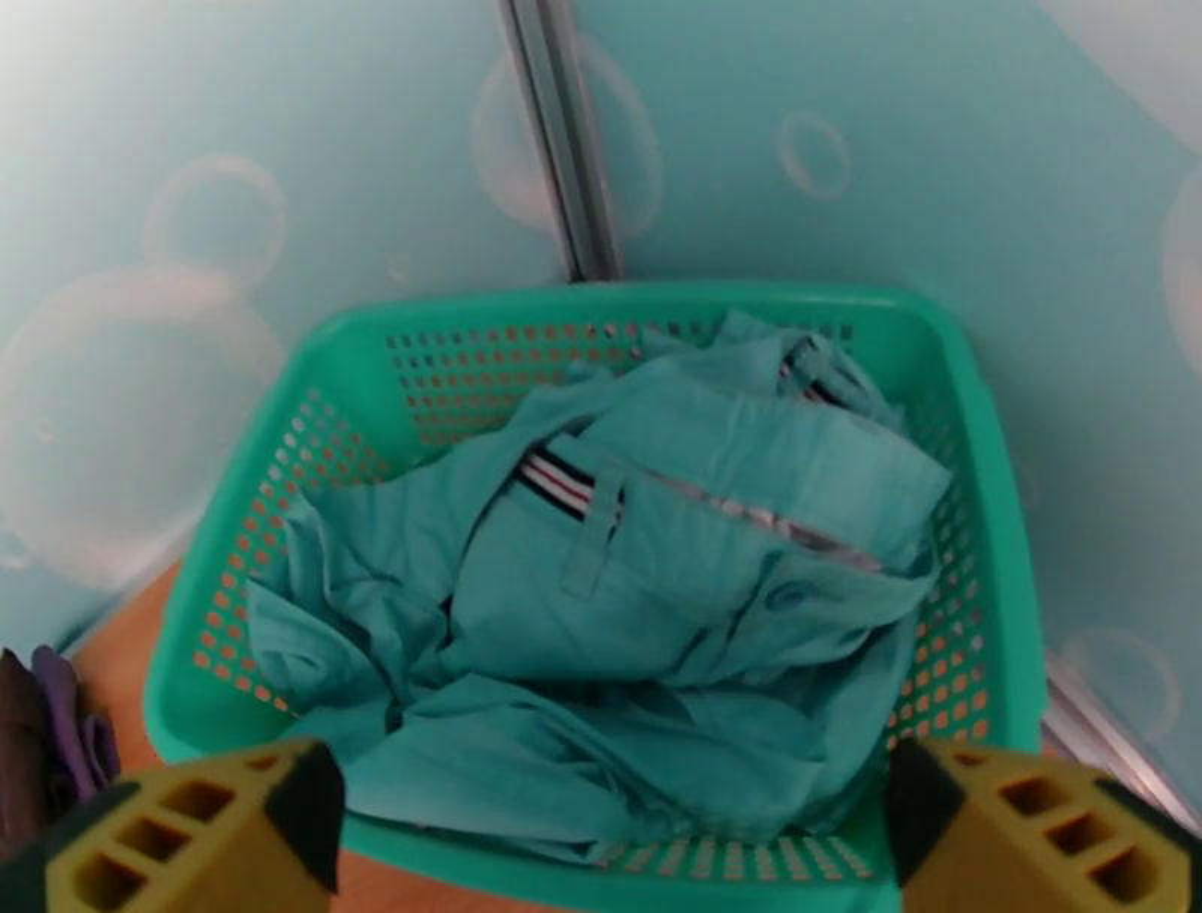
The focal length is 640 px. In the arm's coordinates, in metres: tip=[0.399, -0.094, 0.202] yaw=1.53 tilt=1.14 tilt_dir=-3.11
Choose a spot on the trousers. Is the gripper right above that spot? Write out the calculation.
Trousers: at (645, 601)
Spot straight below the gripper: (684, 841)
Offset right in the picture ≈ -0.010 m
Offset up in the picture ≈ 0.089 m
Picture right, in the arm's axes = (cos(yaw), sin(yaw)) = (cos(1.53), sin(1.53)) = (0.041, 0.999)
Picture up, in the arm's axes = (-sin(yaw), cos(yaw)) = (-0.999, 0.041)
Move = offset right × picture right + offset up × picture up = -0.010 × (0.041, 0.999) + 0.089 × (-0.999, 0.041) = (-0.089, -0.006) m
Goal = tip + move = (0.399, -0.094) + (-0.089, -0.006) = (0.310, -0.100) m
Length of the move = √((-0.089)² + (-0.006)²) = 0.089 m
Lined up (within 0.02 m)? 0.089 ≥ 0.02, so no
